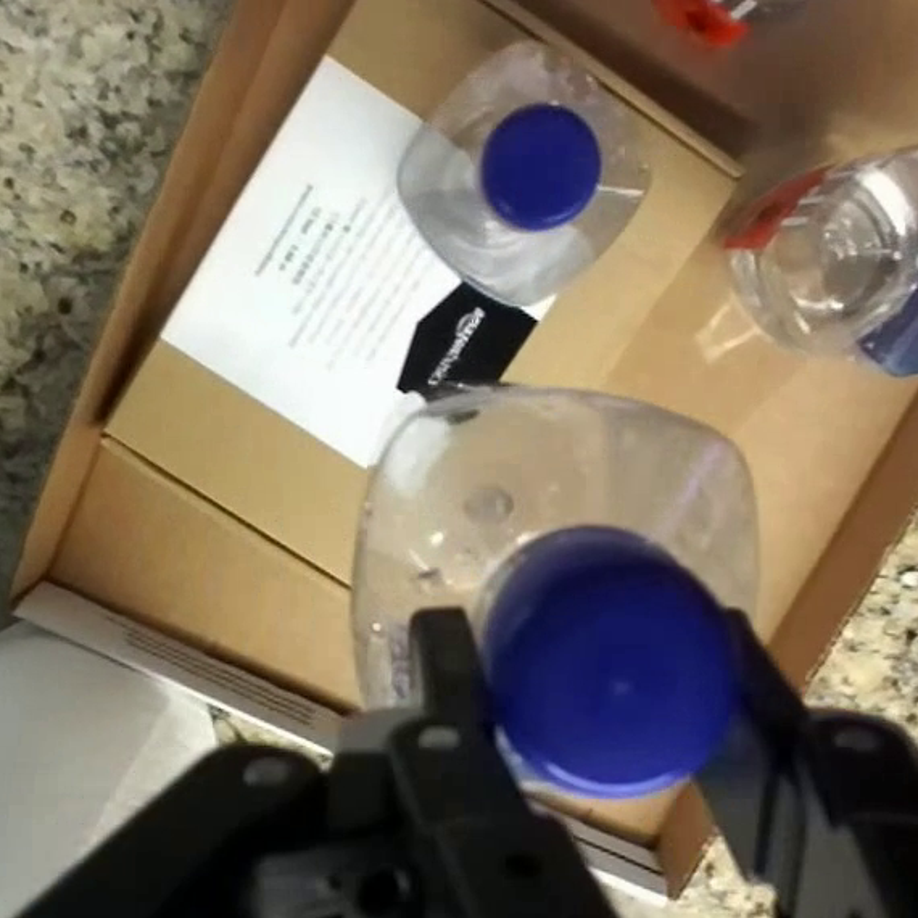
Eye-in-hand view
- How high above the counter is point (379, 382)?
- 2 centimeters.
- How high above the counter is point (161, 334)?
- 3 centimeters.
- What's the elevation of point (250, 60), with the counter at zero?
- 2 centimeters.
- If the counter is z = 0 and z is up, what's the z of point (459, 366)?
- 2 centimeters.
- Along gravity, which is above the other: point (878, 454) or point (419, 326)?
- Point (419, 326).
